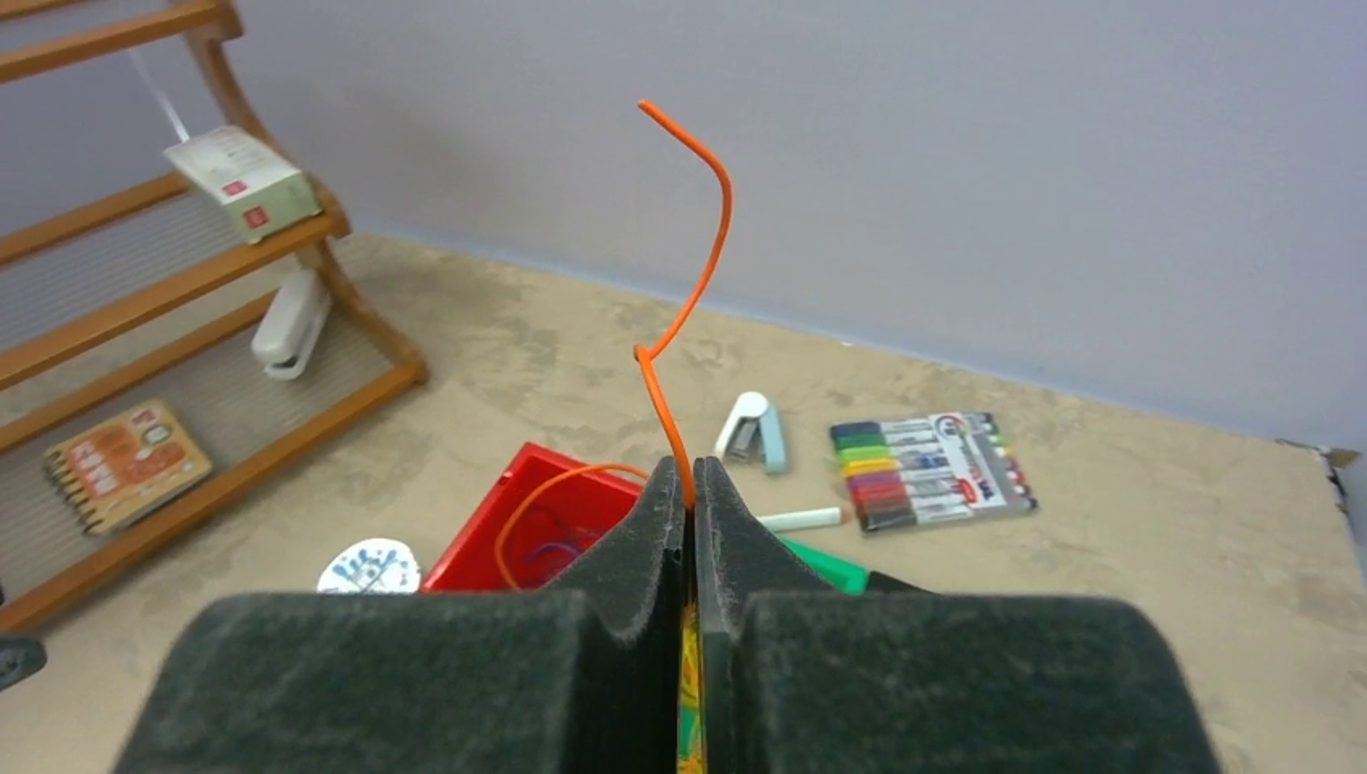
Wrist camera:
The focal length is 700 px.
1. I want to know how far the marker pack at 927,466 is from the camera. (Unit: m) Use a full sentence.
The range from the camera to the marker pack at 927,466 is 0.554 meters.
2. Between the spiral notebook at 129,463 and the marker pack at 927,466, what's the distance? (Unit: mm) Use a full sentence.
The marker pack at 927,466 lies at a distance from the spiral notebook at 129,463 of about 609 millimeters.
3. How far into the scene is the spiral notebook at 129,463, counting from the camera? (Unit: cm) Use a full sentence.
The camera is separated from the spiral notebook at 129,463 by 51.8 centimeters.
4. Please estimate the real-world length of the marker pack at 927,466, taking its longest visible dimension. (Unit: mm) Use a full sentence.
Along its longest axis, the marker pack at 927,466 measures 138 millimeters.
